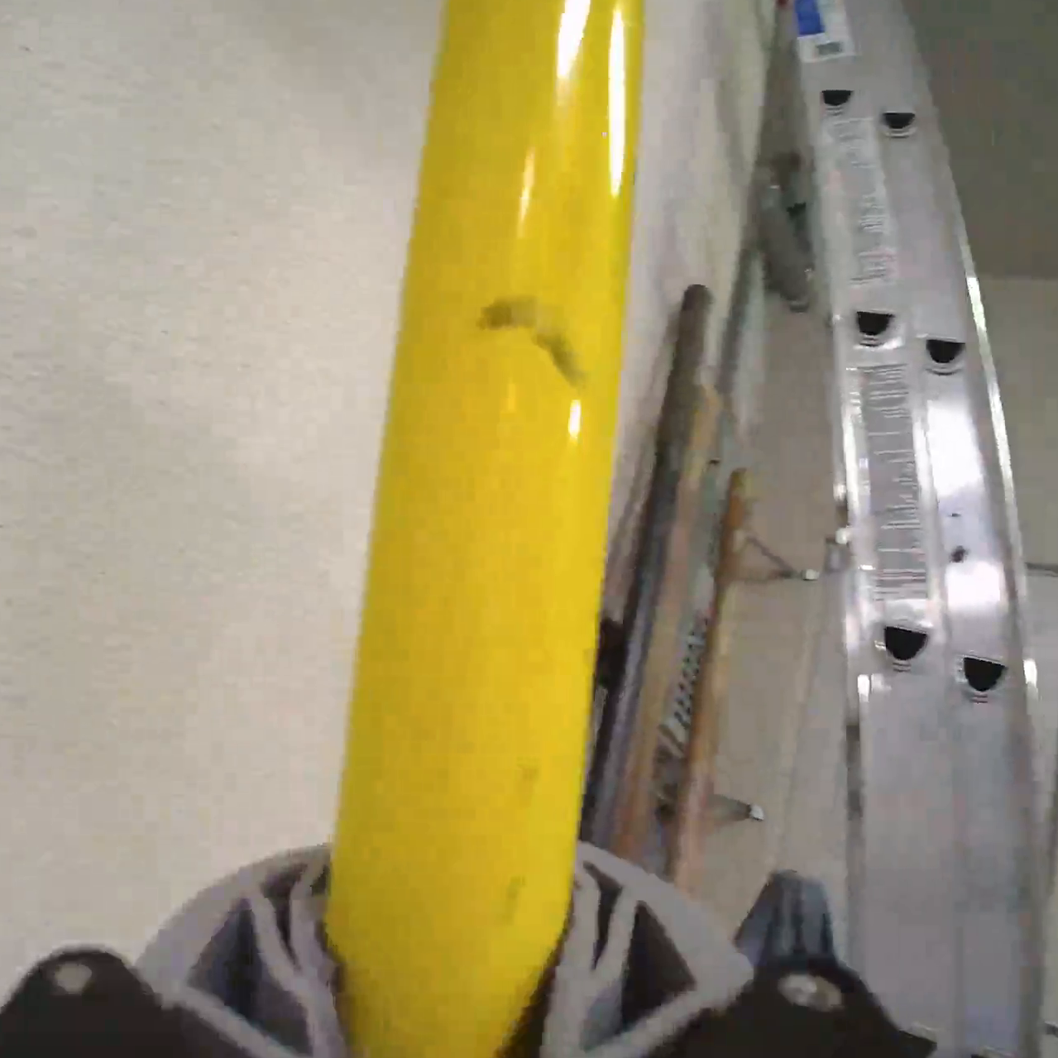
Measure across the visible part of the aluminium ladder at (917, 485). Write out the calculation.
Actual span ≈ 15.1 cm
Endpoints: (836, 493), (1009, 477)
Span in pixels = √((1009 - 836)² + (493 - 477)²) = 174 px
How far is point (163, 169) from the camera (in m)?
0.28
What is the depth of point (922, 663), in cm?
61.6
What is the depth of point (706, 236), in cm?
104.9
